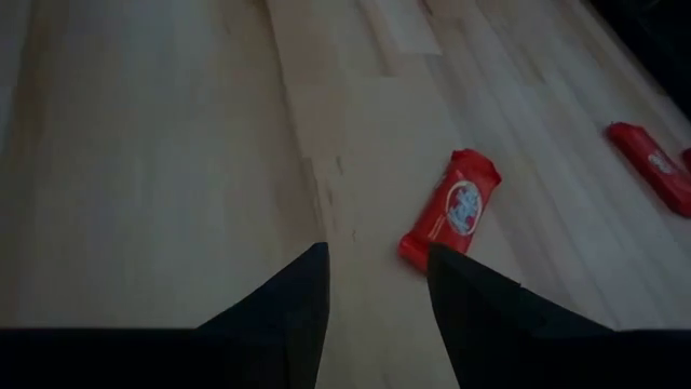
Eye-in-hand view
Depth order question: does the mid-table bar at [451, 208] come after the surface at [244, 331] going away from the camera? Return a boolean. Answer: true
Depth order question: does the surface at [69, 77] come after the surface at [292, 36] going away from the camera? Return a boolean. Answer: false
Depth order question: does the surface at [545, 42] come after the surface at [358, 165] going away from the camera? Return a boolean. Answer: true
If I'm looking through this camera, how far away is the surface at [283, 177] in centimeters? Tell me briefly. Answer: Roughly 19.0 cm.
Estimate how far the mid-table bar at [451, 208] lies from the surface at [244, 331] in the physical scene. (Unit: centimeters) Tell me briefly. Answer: I get 16.0 cm.
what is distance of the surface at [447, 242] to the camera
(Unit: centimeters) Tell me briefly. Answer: Around 18.6 cm.
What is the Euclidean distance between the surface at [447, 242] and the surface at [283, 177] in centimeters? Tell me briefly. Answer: Best guess: 9.4 cm.
